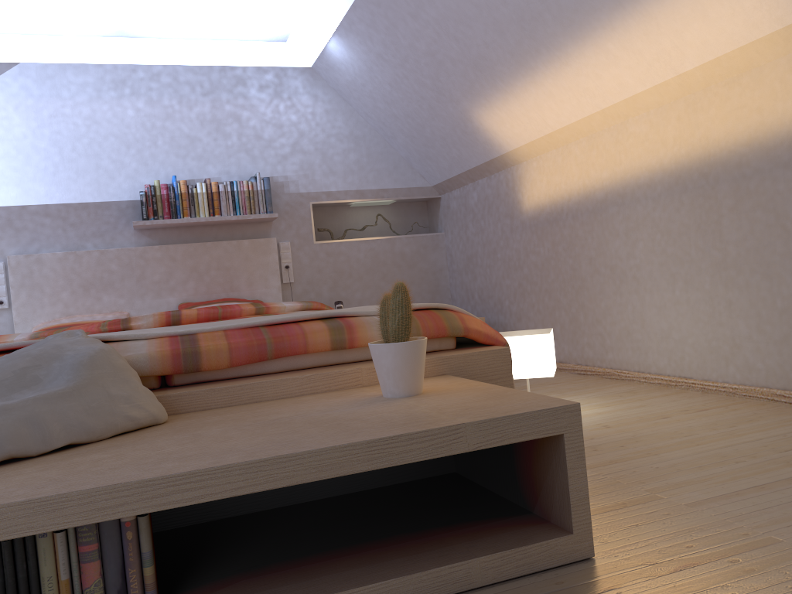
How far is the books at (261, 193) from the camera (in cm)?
467.6
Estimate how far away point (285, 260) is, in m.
4.82
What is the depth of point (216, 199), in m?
4.50
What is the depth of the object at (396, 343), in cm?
166.0
